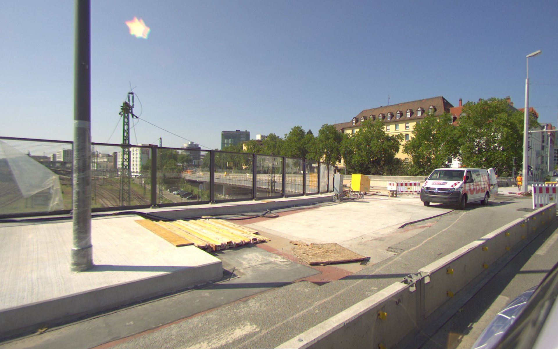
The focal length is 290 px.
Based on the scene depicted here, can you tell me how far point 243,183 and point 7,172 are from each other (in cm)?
5444

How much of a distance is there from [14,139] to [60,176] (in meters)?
1.22

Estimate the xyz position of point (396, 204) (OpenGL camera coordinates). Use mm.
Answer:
(6217, -1632, -14767)

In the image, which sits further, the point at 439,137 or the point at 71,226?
the point at 439,137

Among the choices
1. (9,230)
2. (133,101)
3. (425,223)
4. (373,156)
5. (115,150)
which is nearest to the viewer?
(9,230)

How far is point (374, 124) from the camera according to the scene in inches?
3086

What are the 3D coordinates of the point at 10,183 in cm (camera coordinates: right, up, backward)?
(-618, -27, -672)

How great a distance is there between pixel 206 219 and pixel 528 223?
316 inches

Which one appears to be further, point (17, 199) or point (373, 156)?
point (373, 156)

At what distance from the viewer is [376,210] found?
1216 centimetres

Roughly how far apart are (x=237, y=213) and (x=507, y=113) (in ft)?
194

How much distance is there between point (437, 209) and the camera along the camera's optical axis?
12.8 meters

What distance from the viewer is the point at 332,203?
45.6 ft

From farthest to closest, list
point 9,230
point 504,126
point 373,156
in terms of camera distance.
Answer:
1. point 373,156
2. point 504,126
3. point 9,230

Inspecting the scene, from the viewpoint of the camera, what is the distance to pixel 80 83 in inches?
147

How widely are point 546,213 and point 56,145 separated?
527 inches

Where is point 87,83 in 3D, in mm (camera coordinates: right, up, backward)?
(-2458, 1099, -3782)

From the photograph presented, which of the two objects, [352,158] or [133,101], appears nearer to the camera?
[133,101]

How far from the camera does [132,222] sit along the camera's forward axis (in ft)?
21.8

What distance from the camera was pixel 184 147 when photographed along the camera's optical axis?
9.52 meters

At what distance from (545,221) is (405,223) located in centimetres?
356

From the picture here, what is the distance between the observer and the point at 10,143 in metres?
6.73

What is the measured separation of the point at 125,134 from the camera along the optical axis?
61.5 feet
